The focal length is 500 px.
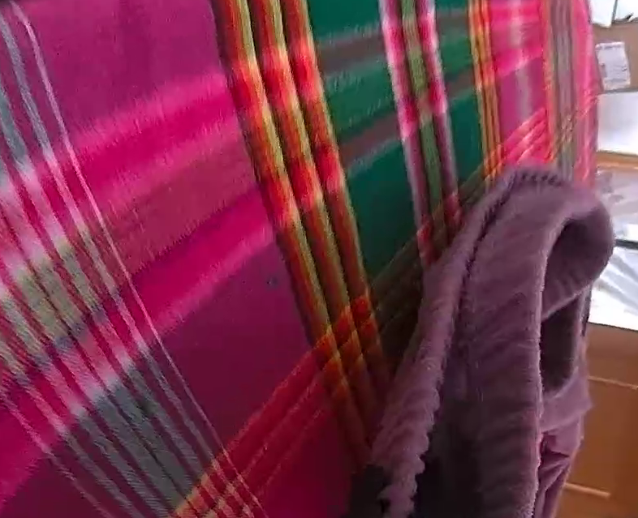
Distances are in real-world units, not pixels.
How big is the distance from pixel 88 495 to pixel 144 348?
3.1cm

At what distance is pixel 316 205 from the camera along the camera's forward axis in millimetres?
134

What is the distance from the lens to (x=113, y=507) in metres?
0.09

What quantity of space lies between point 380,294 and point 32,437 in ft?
0.39

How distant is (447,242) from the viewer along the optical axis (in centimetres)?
20.7

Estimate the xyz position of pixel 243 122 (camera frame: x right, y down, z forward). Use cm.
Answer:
(-1.8, -3.1, 11.0)

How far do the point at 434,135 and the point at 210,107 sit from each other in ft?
0.36

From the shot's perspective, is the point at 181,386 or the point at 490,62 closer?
the point at 181,386

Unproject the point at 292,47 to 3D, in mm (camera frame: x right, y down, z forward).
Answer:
(-8, -53, 118)

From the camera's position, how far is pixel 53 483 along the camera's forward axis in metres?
0.08

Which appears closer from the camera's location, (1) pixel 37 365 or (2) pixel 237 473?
(1) pixel 37 365

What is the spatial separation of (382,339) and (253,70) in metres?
0.10

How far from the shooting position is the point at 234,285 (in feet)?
0.37

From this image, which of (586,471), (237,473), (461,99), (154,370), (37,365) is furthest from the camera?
(586,471)

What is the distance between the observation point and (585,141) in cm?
50.2

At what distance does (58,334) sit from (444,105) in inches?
6.40

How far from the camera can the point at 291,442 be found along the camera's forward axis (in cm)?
13.4

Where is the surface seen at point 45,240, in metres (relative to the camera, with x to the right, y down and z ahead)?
(-0.046, -0.005, 0.076)

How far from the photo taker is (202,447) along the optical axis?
0.350 feet

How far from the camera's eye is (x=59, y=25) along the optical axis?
0.235ft

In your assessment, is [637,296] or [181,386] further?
[637,296]

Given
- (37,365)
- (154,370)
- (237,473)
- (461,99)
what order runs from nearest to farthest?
1. (37,365)
2. (154,370)
3. (237,473)
4. (461,99)

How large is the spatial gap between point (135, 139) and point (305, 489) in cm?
11.0
